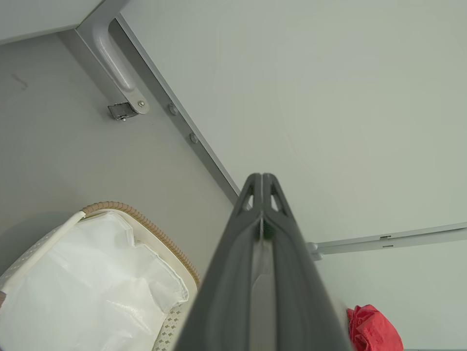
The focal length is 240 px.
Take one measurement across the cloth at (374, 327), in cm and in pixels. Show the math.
Actual size ≈ 11.5 cm
Endpoints: (349, 327), (394, 327)
Size in pixels = 394 - 349 = 45 px
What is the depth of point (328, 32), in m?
0.48
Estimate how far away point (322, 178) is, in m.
0.72
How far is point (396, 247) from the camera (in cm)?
83.8
